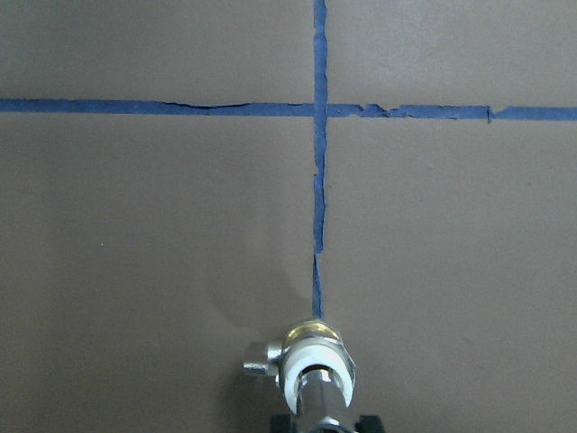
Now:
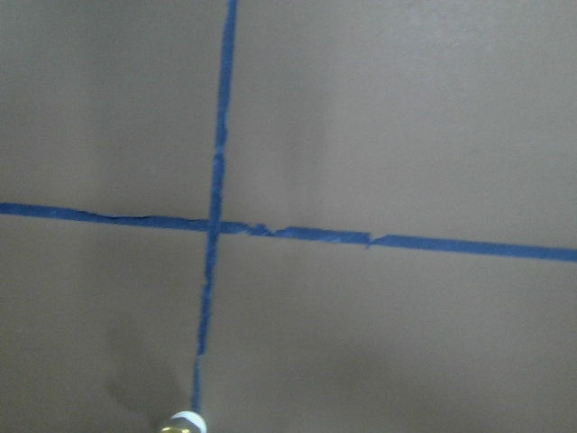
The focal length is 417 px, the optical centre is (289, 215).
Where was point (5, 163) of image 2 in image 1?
[79, 56]
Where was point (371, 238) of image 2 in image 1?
[492, 112]
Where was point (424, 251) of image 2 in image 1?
[546, 120]
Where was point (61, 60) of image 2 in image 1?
out of view
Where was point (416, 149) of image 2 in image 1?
[526, 16]
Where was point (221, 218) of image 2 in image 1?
[328, 101]
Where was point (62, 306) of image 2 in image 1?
[153, 212]
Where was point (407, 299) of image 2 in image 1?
[535, 172]
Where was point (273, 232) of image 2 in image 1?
[387, 112]
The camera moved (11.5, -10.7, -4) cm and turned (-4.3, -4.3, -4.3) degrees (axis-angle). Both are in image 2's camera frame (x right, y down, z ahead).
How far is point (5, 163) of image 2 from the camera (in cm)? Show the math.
Same point in image 1: (79, 56)
Lens distortion: small
Without the rotation = (79, 56) rotated by (4.3, 4.3, 4.3) degrees = (124, 11)
Parallax in y = 11 - 163 = -152 px
Pixels from centre = 11 - 215 = -204 px
Depth = (focal length * move down - pixels from centre * move ahead) / parallax = (417 * (-10.7) - (-204) * (-4)) / (-152) = (-4461.9 - 816) / (-152) = -5277.9 / (-152) = 34.7 cm
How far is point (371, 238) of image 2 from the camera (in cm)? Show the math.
Same point in image 1: (492, 112)
Lens distortion: small
Without the rotation = (492, 112) rotated by (4.3, 4.3, 4.3) degrees = (546, 91)
Parallax in x = 546 - 371 = 175 px
Pixels from centre = 546 - 289 = 257 px
Depth = (focal length * move right - pixels from centre * move ahead) / parallax = (417 * 11.5 - 257 * (-4)) / 175 = (4795.5 - (-1028)) / 175 = 5823.5 / 175 = 33.3 cm
